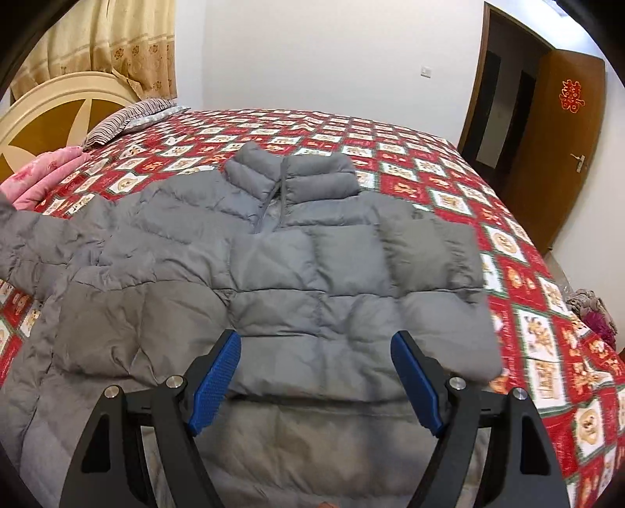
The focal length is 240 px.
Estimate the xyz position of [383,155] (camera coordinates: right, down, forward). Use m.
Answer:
(0.168, -0.281, 0.534)

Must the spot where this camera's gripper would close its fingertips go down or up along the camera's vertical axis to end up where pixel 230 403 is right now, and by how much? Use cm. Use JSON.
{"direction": "down", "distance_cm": 4.2}

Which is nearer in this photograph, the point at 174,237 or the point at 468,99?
the point at 174,237

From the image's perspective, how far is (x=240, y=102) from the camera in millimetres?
1731

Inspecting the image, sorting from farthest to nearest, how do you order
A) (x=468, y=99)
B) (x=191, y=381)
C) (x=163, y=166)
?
(x=468, y=99) → (x=163, y=166) → (x=191, y=381)

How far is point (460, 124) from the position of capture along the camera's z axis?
4.895 ft

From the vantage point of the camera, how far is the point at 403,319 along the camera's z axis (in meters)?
0.167

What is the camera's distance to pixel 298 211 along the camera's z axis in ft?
0.904

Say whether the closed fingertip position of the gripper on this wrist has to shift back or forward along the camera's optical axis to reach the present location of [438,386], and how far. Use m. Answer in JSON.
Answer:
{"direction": "back", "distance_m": 0.063}

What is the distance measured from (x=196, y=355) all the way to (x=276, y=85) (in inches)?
86.49

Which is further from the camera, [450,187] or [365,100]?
[365,100]

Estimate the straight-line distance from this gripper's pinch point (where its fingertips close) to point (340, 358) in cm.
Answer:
2.8

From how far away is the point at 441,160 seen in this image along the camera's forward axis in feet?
1.886

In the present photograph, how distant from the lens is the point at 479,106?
223.7 cm

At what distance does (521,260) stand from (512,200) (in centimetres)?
236.0

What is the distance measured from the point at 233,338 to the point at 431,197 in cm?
41.2

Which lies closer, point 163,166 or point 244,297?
point 244,297

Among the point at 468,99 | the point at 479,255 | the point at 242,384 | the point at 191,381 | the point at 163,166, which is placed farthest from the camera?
the point at 468,99

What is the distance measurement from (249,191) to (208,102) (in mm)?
2294

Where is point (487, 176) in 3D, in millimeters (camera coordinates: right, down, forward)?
(2577, -1382, 2710)

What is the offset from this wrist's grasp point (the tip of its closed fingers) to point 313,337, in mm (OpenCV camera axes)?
(-2, 8, 24)

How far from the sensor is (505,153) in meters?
2.498

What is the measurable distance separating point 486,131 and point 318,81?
2806 mm

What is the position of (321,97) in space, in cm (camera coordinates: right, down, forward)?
(5.4, -142.1, 163.0)

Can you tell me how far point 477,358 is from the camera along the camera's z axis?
13.9 centimetres

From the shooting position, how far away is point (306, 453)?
0.321ft

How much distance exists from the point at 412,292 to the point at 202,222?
0.737ft
